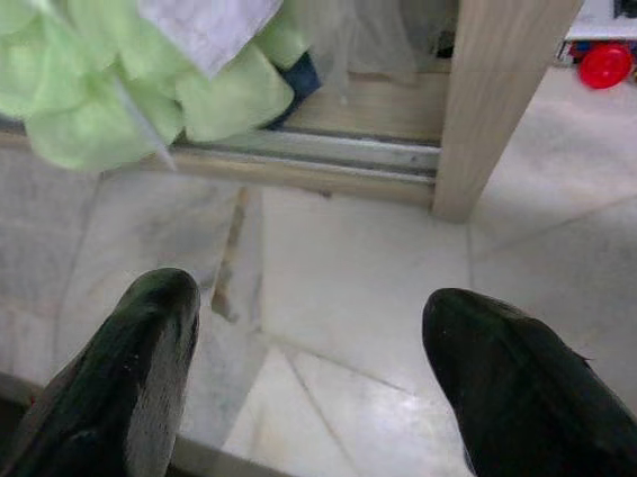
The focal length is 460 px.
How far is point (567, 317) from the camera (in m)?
0.617
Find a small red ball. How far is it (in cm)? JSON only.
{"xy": [603, 63], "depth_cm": 59.2}
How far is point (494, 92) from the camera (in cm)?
27.7
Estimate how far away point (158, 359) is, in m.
0.070
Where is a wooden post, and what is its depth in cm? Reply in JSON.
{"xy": [502, 102], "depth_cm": 28.7}
